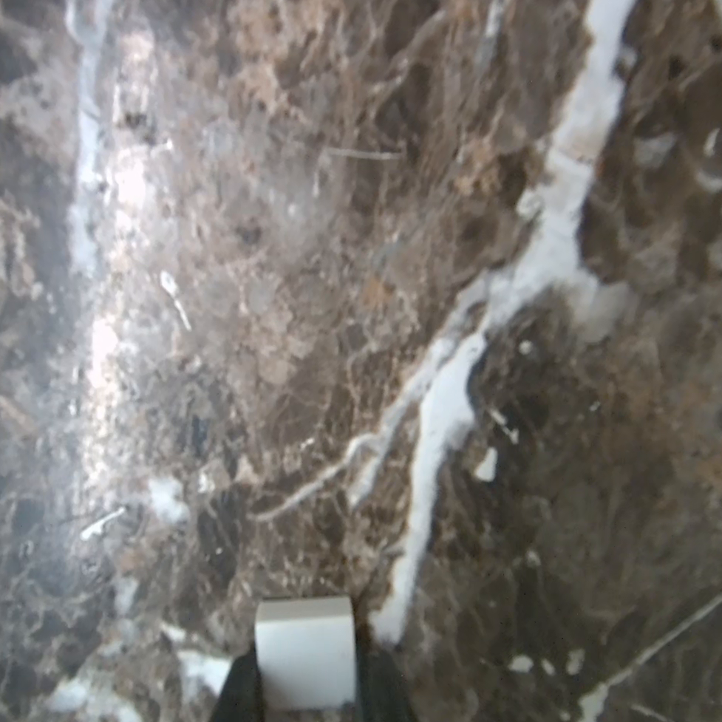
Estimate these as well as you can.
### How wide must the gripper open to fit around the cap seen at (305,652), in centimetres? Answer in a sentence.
From the image, the width of the cap seen at (305,652) is estimated at 1.8 cm.

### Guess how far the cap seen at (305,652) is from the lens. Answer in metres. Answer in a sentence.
The cap seen at (305,652) appears at a camera distance of 0.091 m.

